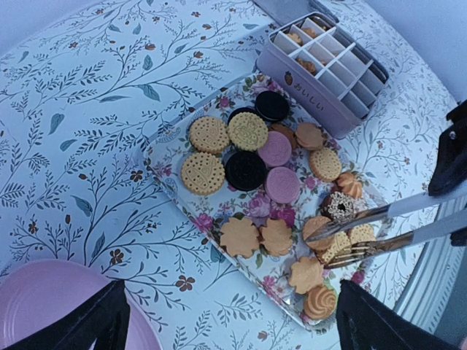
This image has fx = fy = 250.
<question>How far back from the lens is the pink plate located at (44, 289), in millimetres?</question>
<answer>Close to 185 mm.</answer>
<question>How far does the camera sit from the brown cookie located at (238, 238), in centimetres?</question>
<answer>Close to 24.5 cm.</answer>
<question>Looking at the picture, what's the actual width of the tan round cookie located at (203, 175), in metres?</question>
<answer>Just about 0.045 m.</answer>
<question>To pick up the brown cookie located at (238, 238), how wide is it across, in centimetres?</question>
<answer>About 3.8 cm.</answer>
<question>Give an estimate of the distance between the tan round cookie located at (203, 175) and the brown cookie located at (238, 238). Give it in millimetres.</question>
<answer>approx 76 mm</answer>
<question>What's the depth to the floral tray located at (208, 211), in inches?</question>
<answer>About 10.3 in from the camera.</answer>
